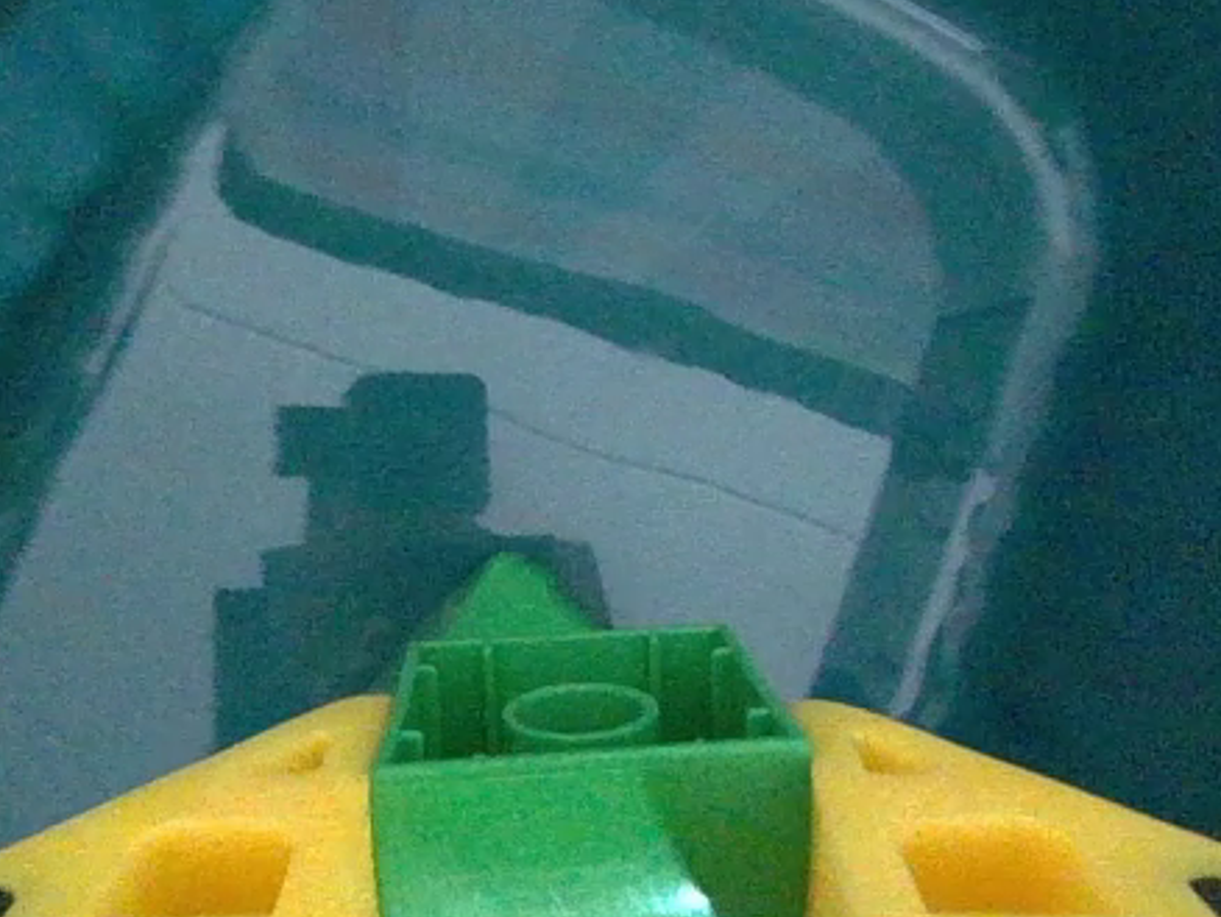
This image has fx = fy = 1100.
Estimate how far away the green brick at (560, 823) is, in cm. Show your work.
Real size ≈ 2.9 cm
Edge pixels: (373, 834), (810, 809)
Size in the image = √((810 - 373)² + (834 - 809)²) = 438 px
Distance from the camera = focal length · real size / size in the image = 1100 · 2.9 / 438 = 7.3 cm
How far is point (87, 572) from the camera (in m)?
0.15
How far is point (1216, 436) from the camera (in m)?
0.14
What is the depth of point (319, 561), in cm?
15.6
